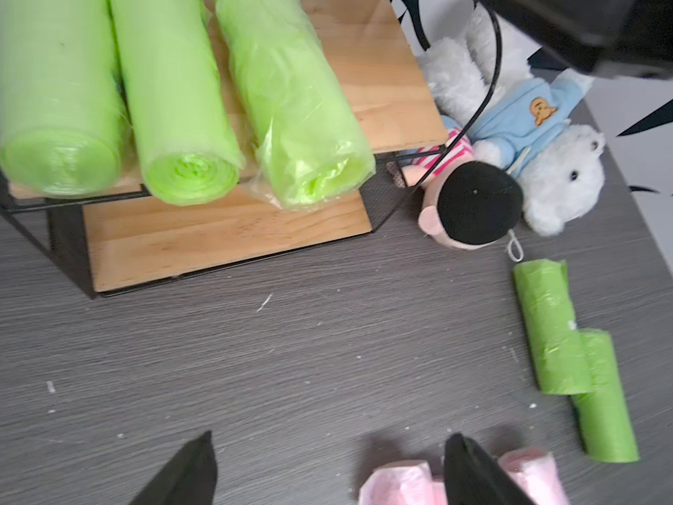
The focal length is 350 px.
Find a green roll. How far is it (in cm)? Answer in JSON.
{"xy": [312, 146], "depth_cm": 18.1}
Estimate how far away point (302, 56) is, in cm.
19.3
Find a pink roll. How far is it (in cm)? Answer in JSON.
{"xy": [530, 466], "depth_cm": 33.9}
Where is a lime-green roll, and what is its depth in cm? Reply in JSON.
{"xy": [191, 157], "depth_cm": 16.2}
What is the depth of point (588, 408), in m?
0.407
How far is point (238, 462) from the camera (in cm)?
30.6
